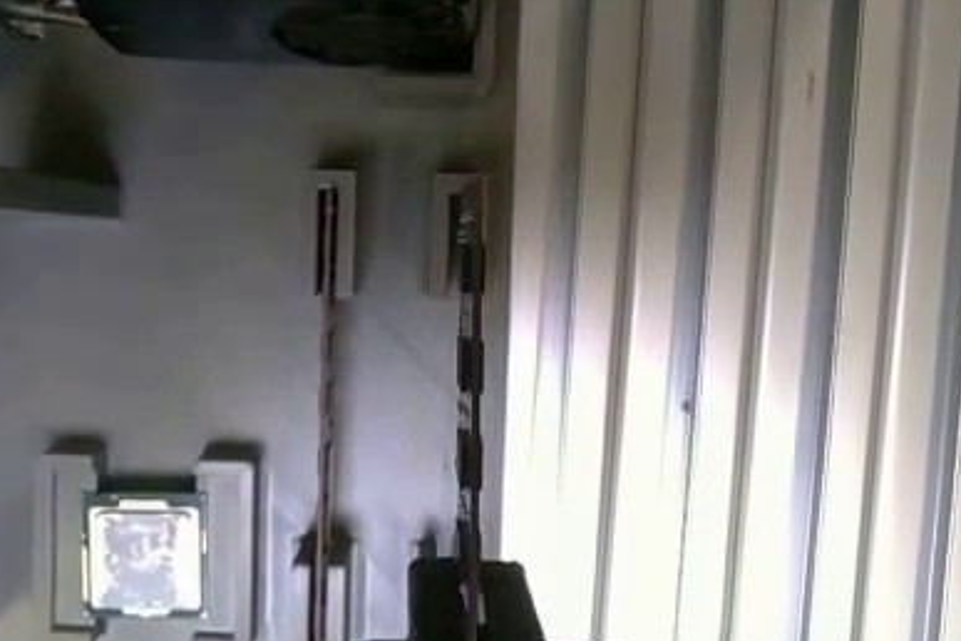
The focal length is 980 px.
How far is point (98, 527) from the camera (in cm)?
28.6
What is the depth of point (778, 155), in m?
0.293
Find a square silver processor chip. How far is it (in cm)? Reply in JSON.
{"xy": [140, 542], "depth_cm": 28.6}
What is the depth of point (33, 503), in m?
0.287
